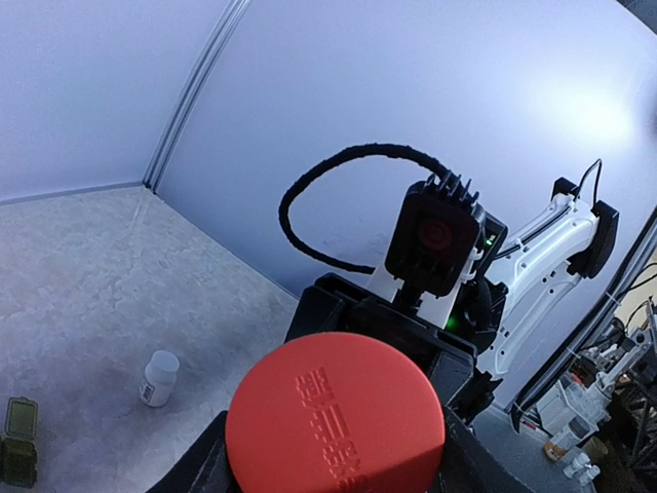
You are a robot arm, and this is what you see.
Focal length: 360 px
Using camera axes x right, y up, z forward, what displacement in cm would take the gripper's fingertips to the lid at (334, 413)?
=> (0.0, 1.5, -2.1)
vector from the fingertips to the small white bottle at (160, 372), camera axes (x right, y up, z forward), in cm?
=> (-16.4, -7.0, 21.6)
